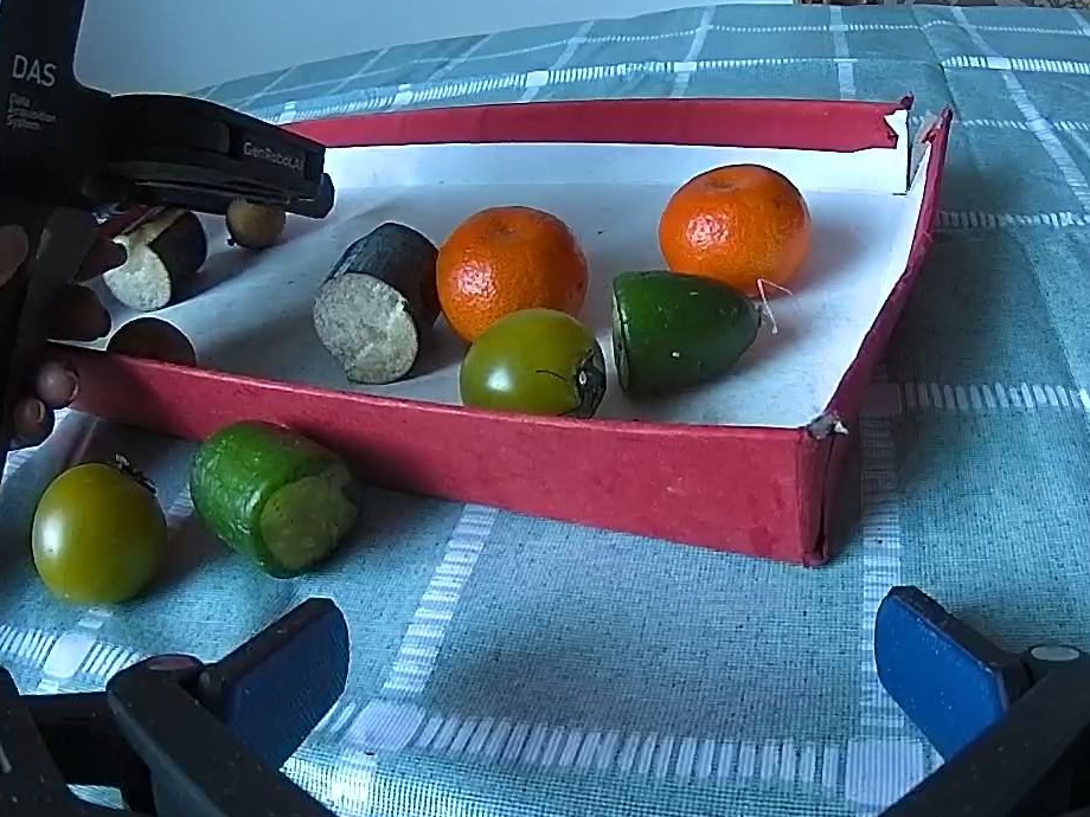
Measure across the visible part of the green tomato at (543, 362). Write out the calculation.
True span ≈ 3.4 cm
Endpoints: (464, 355), (605, 368)
Span in the image = √((605 − 464)² + (368 − 355)²) = 142 px
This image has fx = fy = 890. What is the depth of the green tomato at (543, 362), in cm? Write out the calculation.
Depth = focal length × true span ÷ span in the image = 890 × 3.4 ÷ 142 = 21.3 cm
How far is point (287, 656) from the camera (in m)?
0.11
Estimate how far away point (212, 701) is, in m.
0.09
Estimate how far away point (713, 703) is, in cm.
15.4
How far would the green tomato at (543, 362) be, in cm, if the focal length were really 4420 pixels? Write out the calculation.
Depth = focal length × true span ÷ span in the image = 4420 × 3.4 ÷ 142 = 105.8 cm
